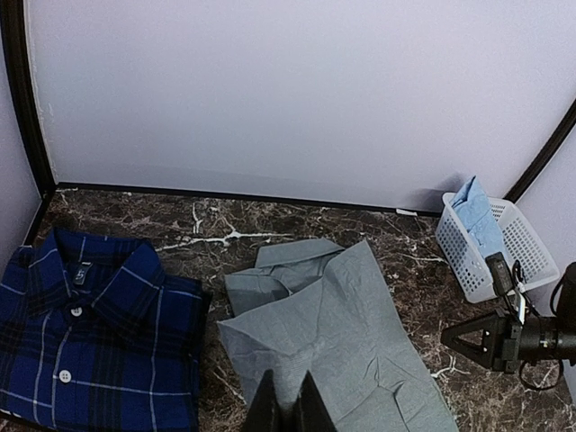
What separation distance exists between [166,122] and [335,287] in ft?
1.263

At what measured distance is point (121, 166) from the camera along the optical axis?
52.6cm

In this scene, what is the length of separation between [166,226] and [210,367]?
24.8 cm

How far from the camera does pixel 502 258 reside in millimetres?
311

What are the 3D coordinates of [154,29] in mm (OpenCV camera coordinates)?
(-180, -269, 360)

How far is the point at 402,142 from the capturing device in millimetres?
580

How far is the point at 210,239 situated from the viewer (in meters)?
0.507

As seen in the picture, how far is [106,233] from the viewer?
456 millimetres

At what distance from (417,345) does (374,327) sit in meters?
0.101

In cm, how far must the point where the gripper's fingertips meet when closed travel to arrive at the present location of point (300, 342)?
30.8

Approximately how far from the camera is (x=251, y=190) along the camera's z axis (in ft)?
2.033

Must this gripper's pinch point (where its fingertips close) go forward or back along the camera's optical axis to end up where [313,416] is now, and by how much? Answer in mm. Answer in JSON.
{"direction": "back", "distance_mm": 29}

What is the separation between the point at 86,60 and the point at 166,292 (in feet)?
1.207

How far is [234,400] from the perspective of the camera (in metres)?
0.341

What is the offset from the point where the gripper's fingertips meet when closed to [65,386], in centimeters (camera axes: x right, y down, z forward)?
(-21.1, 11.0, 12.5)

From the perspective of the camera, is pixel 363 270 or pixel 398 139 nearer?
pixel 363 270

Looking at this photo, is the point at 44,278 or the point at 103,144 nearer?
the point at 44,278

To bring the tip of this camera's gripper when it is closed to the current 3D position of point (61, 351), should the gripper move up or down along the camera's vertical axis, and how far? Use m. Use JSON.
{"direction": "down", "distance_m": 0.080}

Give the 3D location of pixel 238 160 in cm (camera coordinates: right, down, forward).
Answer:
(-7.6, -10.4, 56.2)

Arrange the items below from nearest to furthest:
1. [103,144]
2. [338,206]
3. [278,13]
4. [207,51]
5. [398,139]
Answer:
[278,13]
[207,51]
[103,144]
[398,139]
[338,206]

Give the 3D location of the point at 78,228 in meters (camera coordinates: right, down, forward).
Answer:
(-0.341, 0.019, 0.447)

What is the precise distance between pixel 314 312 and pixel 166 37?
456 mm

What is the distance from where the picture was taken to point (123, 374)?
26.1 cm

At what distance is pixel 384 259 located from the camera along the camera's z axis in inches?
22.78

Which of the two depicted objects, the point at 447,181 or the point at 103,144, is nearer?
the point at 103,144

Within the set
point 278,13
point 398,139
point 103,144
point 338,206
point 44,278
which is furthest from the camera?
point 338,206

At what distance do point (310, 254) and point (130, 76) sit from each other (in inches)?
16.37
